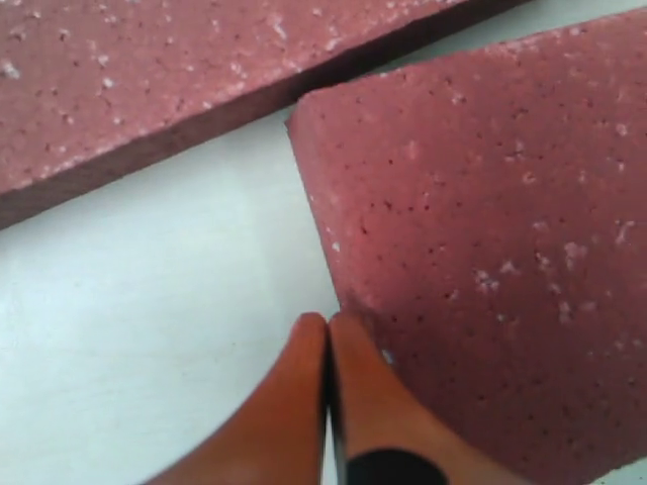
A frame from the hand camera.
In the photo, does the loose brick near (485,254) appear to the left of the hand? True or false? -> false
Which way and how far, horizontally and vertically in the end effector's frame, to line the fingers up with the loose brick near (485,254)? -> It's 3.8 cm right and 2.2 cm up in the gripper's frame.
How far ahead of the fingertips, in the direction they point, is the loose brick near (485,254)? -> It's 0.8 cm.
